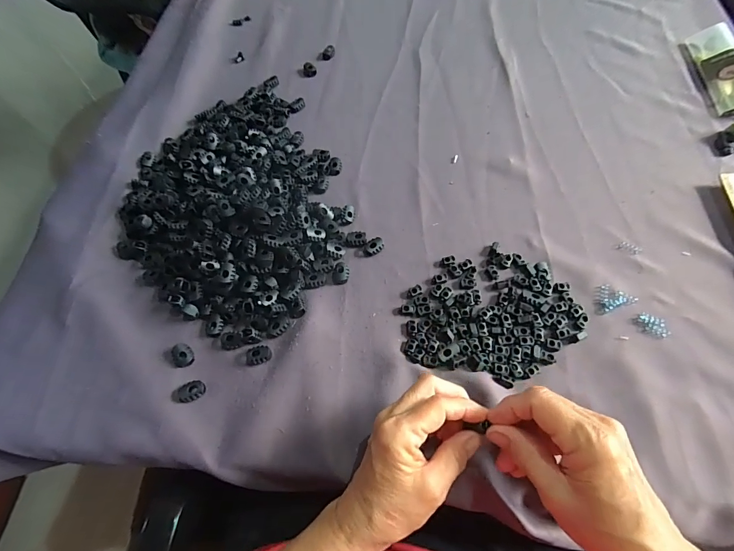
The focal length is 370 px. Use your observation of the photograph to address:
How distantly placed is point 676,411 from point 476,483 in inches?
7.00

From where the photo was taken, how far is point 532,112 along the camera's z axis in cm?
48.7

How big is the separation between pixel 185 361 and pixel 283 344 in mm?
95

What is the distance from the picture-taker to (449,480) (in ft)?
0.81

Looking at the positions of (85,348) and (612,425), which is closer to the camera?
(612,425)

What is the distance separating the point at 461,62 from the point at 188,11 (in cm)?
48.5

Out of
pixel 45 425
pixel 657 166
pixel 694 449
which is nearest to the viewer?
pixel 694 449

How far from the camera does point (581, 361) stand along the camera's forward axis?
0.34 m

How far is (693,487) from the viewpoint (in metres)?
0.29

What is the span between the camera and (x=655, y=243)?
38.6 cm

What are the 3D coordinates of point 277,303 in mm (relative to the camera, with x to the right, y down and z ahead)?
(-87, 28, 359)

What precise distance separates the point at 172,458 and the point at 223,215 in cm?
22.7

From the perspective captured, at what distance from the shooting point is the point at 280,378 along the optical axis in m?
0.33

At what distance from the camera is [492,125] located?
1.576ft

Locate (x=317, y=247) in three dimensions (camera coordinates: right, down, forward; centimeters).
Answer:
(-5.4, -3.0, 39.6)

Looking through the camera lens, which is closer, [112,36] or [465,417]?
[465,417]

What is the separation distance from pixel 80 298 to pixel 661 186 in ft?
2.13

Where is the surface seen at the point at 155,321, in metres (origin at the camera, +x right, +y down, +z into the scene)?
(-0.213, 0.047, 0.369)

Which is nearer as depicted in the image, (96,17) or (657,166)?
(657,166)

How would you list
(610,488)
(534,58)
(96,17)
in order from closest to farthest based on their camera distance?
(610,488), (534,58), (96,17)

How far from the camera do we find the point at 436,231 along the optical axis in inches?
16.00

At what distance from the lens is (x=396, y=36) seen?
0.58 m

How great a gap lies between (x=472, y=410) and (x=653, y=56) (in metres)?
0.61
